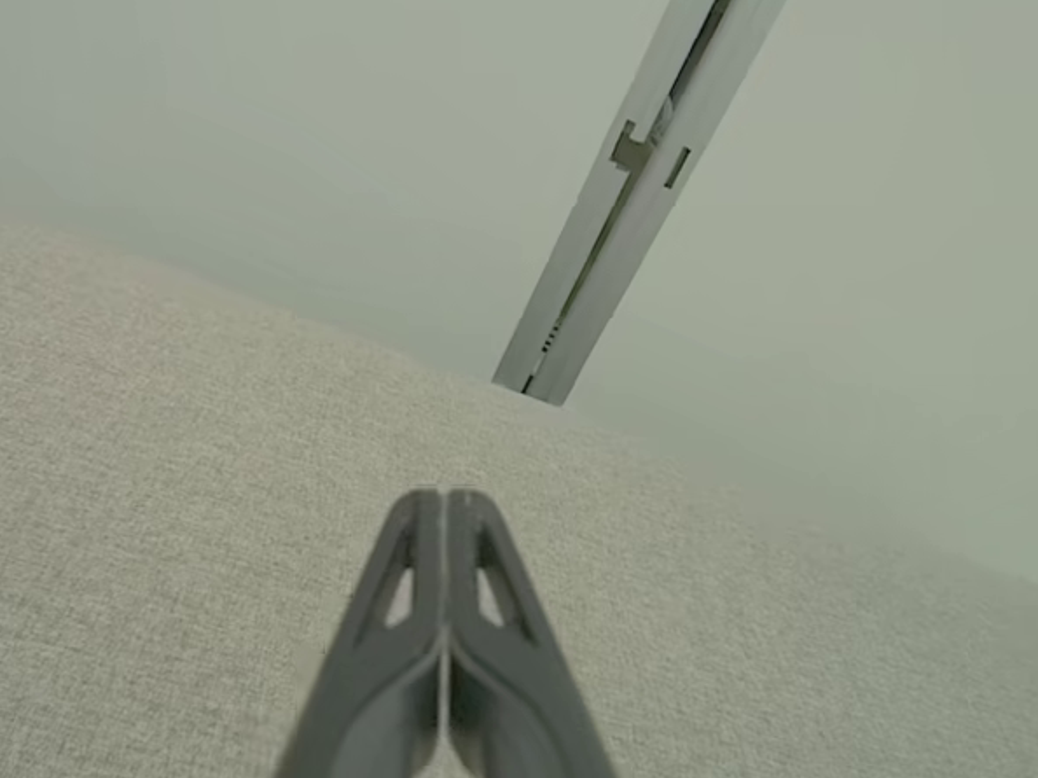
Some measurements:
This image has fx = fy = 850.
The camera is 209 millimeters above the table.
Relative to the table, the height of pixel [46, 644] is 0 millimeters.
